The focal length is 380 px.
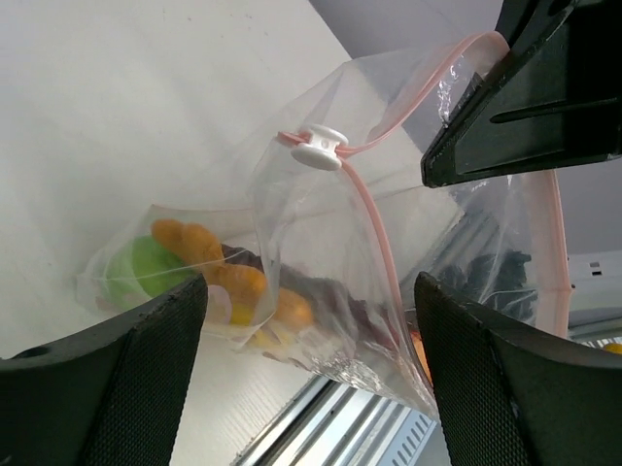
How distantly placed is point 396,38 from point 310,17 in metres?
0.17

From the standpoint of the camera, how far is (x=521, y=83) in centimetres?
14.5

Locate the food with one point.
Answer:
(237, 286)

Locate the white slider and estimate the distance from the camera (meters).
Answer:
(319,148), 0.136 meters

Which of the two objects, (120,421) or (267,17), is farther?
(267,17)

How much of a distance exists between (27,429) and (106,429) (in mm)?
21

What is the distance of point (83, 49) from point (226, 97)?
16.8cm

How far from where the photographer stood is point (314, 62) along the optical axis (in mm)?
649

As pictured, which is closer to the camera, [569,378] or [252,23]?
[569,378]

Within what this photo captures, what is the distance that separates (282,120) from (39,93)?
0.933 ft

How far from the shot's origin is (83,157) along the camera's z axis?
370 millimetres

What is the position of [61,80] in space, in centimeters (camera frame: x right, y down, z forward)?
(-26.3, -16.3, 39.1)

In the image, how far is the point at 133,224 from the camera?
370 millimetres

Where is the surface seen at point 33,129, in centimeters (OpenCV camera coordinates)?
(-26.6, -10.1, 35.6)

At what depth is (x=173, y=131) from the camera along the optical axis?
1.443 ft

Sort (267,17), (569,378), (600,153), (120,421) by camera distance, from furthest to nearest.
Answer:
(267,17) > (600,153) > (120,421) > (569,378)

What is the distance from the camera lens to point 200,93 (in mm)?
487

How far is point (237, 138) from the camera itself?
1.606 feet

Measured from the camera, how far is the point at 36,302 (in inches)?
11.91

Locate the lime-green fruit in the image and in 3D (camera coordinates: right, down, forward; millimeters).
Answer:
[136,267], at (-161, 28, 342)
